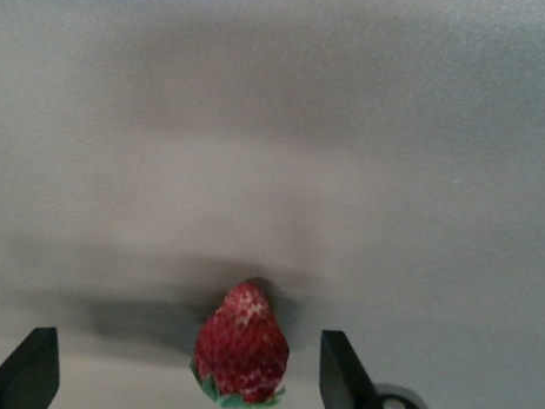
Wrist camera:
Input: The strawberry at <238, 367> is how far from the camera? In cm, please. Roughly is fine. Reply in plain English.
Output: Seen from the camera, the strawberry at <238, 367> lies at a depth of 13 cm.
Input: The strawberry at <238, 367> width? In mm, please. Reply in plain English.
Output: A gripper closing on the strawberry at <238, 367> needs an opening of about 30 mm.
